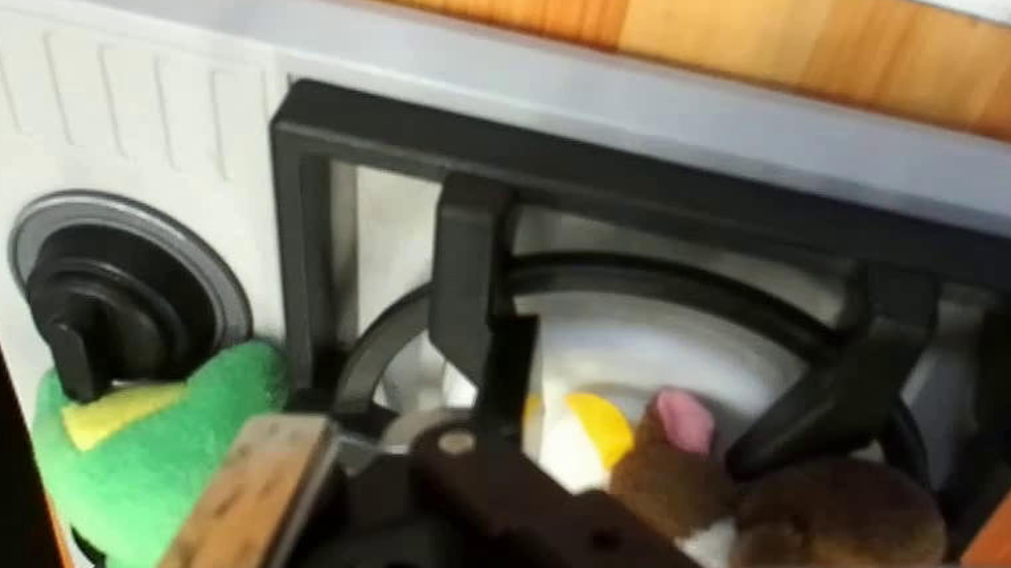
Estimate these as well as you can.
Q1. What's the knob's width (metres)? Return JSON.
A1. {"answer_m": 0.032}

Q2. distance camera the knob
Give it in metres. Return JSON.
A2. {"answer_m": 0.182}

